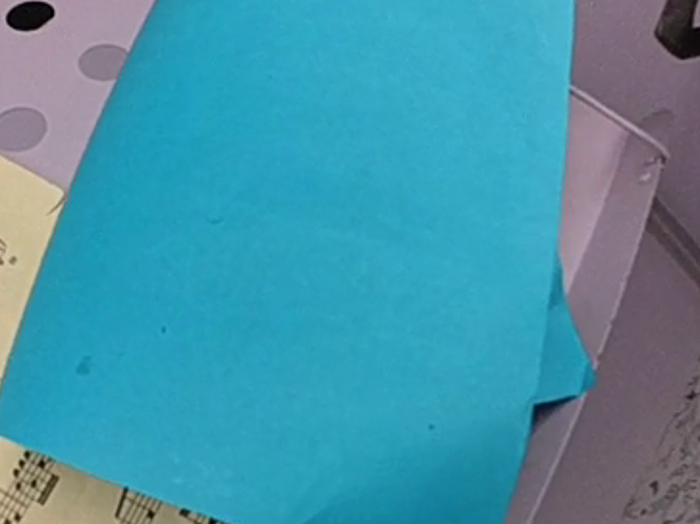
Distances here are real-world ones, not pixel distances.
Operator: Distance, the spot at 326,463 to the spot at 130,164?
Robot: About 7.5 centimeters apart.
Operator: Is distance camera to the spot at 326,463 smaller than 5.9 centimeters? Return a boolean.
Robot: False
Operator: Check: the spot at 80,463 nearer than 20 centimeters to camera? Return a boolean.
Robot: True
